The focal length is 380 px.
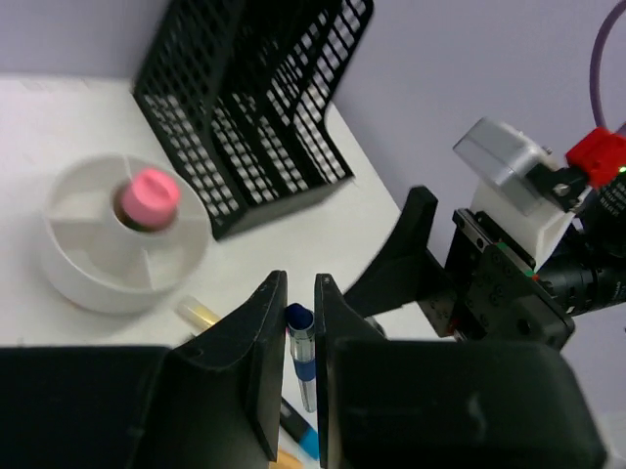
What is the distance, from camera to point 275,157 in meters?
0.666

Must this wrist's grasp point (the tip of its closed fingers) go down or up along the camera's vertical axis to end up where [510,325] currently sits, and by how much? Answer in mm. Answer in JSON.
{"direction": "down", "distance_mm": 25}

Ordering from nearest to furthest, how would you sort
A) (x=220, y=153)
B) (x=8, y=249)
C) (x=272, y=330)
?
(x=272, y=330) < (x=8, y=249) < (x=220, y=153)

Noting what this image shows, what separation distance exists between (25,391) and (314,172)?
64.6 cm

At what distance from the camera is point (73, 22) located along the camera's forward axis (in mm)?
431

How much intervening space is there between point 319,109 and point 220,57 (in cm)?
25.6

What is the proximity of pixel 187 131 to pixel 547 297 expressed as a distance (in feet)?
1.490

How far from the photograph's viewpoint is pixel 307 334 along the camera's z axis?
0.134m

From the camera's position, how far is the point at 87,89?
49.9 cm

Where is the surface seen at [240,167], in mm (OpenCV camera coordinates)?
(-120, -115, 609)

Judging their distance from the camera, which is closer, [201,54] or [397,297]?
[397,297]

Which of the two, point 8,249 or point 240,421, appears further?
point 8,249

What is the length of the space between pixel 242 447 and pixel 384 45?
916mm

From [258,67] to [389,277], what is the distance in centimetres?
37.3

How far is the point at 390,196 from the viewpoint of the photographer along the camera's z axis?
878mm

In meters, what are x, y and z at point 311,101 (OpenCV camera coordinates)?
(-0.007, -0.239, 0.659)

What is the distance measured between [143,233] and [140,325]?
128 mm

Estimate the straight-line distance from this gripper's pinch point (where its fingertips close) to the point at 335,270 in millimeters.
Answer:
499

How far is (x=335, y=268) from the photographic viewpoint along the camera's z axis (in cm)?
64.7

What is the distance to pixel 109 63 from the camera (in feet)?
1.666

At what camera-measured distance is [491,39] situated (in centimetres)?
71.6

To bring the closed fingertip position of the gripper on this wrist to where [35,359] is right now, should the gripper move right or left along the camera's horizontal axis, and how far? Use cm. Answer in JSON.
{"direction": "left", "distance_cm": 1.9}

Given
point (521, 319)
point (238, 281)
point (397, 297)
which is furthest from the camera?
point (238, 281)

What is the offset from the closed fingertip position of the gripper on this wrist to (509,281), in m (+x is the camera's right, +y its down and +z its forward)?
(0.107, 0.006, 0.050)

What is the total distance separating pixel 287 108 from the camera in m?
0.596

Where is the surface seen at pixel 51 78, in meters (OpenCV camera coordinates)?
(-0.332, -0.202, 0.474)

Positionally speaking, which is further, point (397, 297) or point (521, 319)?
point (397, 297)
